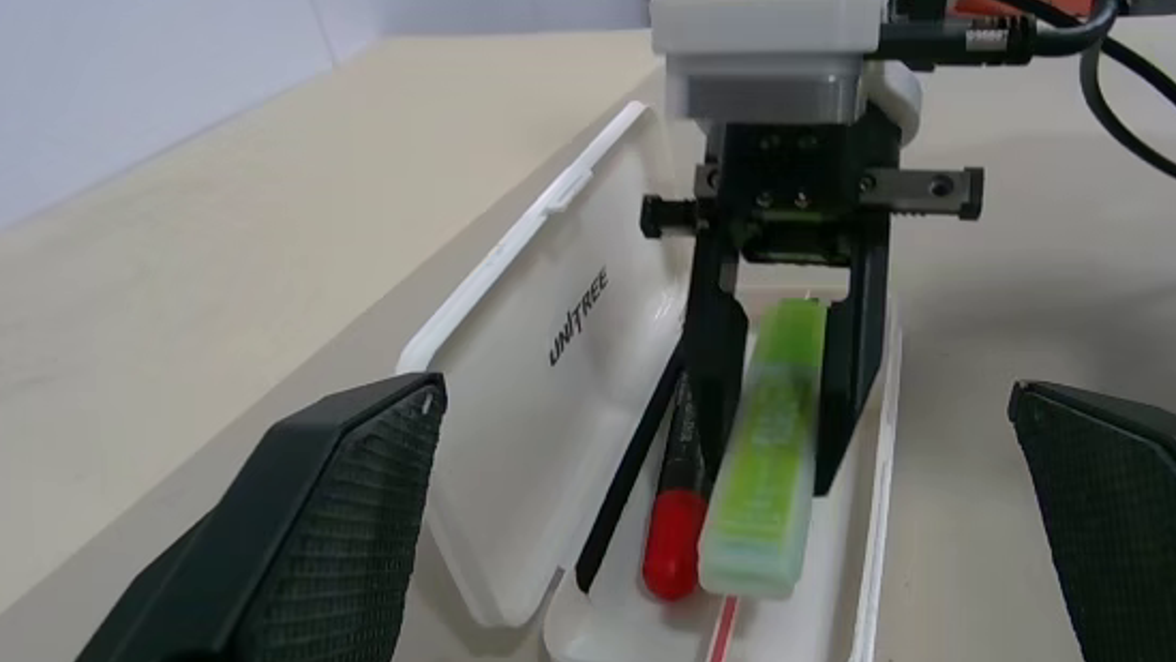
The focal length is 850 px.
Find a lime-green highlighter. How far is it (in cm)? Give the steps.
Position in the image: (752, 540)
Edge pixels: (728, 441), (815, 454)
Apparent span = √((815 - 728)² + (454 - 441)²) = 88 px
Real span ≈ 2.3 cm
Depth = focal length · real span / apparent span = 850 · 2.3 / 88 = 22.2 cm
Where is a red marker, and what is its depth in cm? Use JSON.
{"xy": [682, 493], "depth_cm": 25.4}
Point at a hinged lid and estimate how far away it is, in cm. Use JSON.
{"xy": [553, 343], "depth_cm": 26.8}
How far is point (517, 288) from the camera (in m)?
0.24
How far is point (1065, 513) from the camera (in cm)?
9.1
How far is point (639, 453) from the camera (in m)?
0.29
